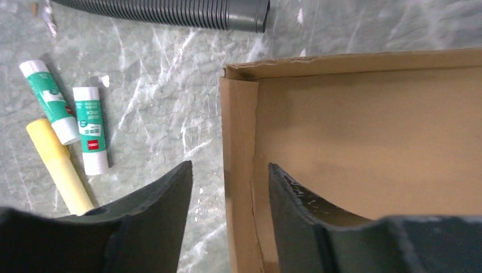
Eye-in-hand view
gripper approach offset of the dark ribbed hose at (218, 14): 10 cm
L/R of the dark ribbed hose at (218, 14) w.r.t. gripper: left
